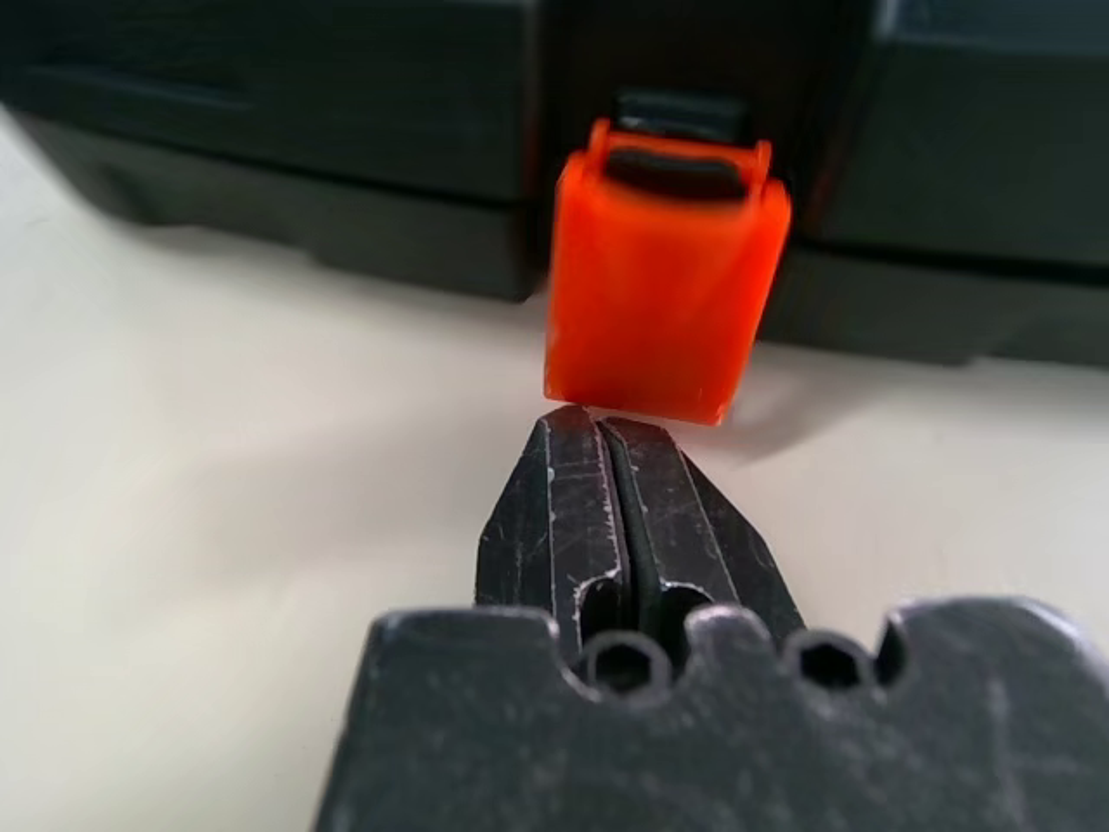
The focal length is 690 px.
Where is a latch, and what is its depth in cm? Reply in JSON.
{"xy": [662, 279], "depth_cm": 7.9}
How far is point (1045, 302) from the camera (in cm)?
8.9
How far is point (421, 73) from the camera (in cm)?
7.7
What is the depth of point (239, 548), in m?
0.095
